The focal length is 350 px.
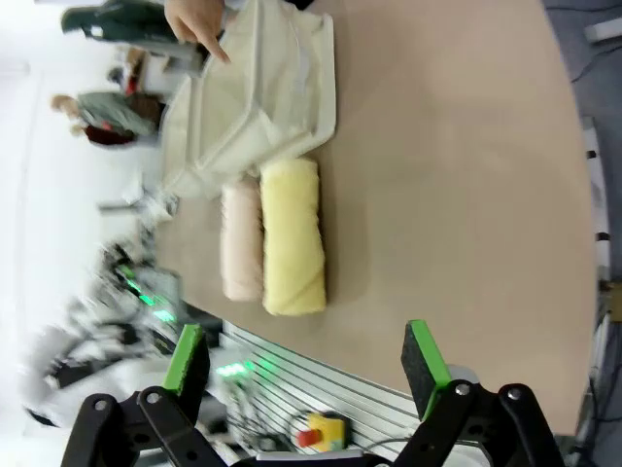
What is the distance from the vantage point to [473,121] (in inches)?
11.64

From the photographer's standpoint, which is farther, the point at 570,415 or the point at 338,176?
the point at 338,176

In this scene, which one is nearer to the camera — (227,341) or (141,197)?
(227,341)

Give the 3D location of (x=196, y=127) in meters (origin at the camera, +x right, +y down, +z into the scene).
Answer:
(-0.225, -0.220, 0.639)

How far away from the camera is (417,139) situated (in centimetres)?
35.4

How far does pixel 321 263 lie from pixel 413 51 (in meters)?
0.289

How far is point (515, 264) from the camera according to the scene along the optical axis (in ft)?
0.859

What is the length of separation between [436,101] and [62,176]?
5.035 m

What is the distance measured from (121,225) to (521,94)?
486.0 cm

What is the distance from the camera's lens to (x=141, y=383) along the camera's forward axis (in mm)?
820

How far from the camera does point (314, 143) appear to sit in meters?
0.486

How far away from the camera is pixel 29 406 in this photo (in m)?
0.667

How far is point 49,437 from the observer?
8.758 feet

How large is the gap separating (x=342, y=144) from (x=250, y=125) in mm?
125

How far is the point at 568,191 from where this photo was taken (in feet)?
0.730

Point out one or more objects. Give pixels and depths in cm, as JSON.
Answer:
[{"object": "yellow towel", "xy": [292, 238], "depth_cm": 45.3}]

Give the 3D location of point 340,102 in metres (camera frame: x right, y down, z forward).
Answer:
(0.040, -0.191, 0.461)

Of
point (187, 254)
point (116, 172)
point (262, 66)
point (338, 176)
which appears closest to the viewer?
point (262, 66)
